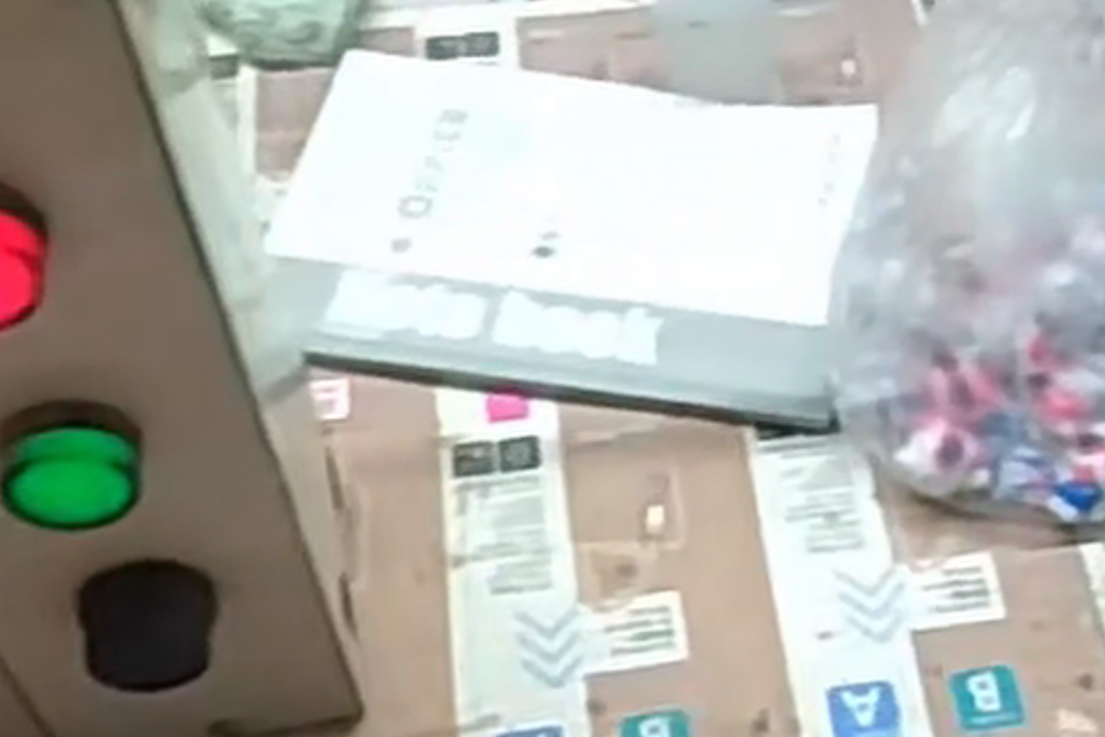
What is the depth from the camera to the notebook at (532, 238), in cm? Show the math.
Opposite edges: (276, 201), (837, 272)
Real span parallel to the image plane ≈ 19.7 cm
Span in pixels = sqrt((837 - 276)^2 + (272 - 201)^2) = 565 px
Focal length ≈ 1810 px
Distance from the camera = focal length * real span / span in pixels = 1810 * 19.7 / 565 = 63.1 cm
